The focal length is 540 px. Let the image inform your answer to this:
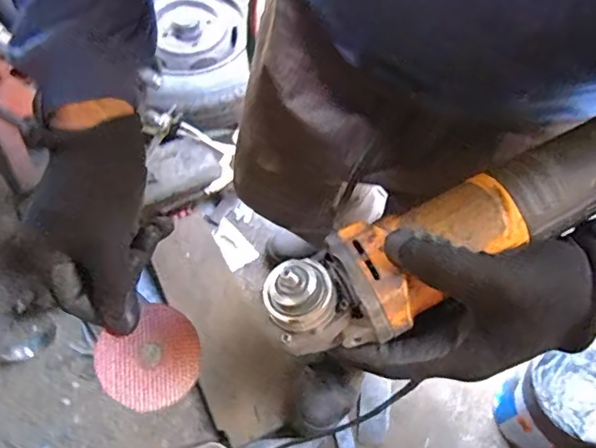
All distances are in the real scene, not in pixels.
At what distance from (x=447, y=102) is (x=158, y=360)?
34.9 cm

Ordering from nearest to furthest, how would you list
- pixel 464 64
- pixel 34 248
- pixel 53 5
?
pixel 53 5 → pixel 464 64 → pixel 34 248

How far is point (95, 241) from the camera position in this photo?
38.0cm

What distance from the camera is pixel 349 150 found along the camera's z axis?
586mm

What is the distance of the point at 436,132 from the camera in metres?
0.529

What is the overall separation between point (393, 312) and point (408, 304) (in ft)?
0.033

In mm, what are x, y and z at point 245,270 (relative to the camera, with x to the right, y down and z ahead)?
(-117, 104, 1220)

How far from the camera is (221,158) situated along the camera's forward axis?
124.3cm

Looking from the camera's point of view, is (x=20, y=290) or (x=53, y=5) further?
(x=20, y=290)

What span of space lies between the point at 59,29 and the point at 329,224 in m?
0.604

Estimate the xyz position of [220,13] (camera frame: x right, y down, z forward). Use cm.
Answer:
(-20.6, -56.1, 145.5)

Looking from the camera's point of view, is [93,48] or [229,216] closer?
[93,48]

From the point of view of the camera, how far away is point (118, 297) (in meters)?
0.385

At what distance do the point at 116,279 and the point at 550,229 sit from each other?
290mm

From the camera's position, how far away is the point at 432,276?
31.0 centimetres

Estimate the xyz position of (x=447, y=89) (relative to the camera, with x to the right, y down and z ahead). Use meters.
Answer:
(0.142, -0.129, 0.519)

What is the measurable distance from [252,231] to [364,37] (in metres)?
0.757

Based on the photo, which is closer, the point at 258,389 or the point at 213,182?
the point at 258,389

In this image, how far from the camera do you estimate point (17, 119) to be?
120.8cm

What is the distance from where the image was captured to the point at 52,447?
1.032 m

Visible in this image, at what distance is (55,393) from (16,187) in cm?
49.7

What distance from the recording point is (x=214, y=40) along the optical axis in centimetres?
146.4

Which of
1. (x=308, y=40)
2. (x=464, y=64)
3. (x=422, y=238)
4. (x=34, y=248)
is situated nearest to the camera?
(x=422, y=238)
